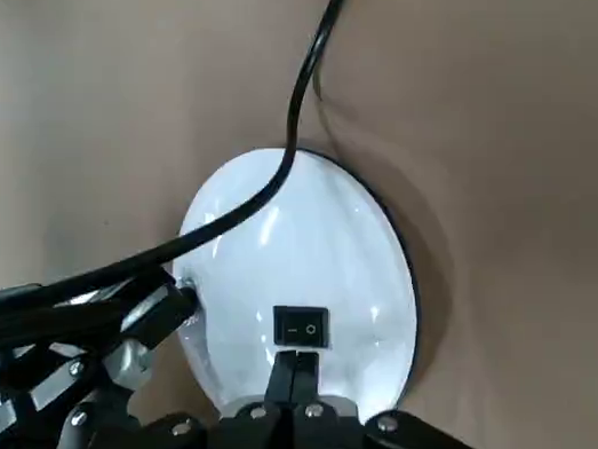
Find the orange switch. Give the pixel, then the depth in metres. not visible
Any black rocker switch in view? yes
